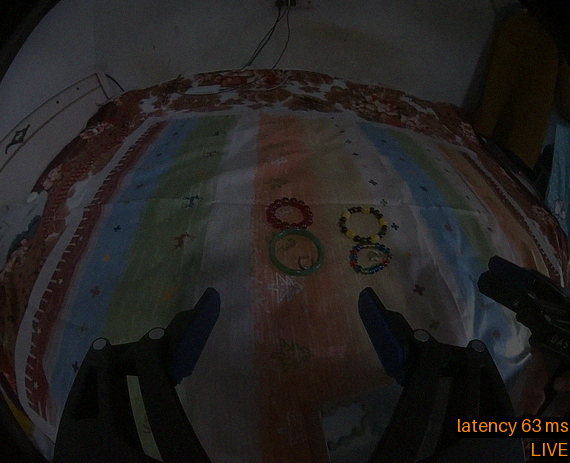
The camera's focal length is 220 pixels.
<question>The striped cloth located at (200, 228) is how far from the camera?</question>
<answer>29.7 cm.</answer>
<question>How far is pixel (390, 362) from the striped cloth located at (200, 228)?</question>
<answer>28.9 cm.</answer>
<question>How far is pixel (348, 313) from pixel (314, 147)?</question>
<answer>38.1 cm.</answer>
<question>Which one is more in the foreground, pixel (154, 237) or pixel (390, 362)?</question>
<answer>Pixel (390, 362).</answer>
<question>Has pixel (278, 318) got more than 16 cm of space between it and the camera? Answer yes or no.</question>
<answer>Yes.</answer>
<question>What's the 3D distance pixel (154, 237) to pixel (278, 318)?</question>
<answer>21.2 cm.</answer>
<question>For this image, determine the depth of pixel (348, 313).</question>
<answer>24.0 cm.</answer>
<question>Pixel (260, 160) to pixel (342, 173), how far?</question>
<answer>16.5 cm.</answer>
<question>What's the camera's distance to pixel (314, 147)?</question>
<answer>47.9 cm.</answer>
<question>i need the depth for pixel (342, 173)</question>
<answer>41.9 cm.</answer>
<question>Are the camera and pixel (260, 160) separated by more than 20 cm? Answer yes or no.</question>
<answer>Yes.</answer>
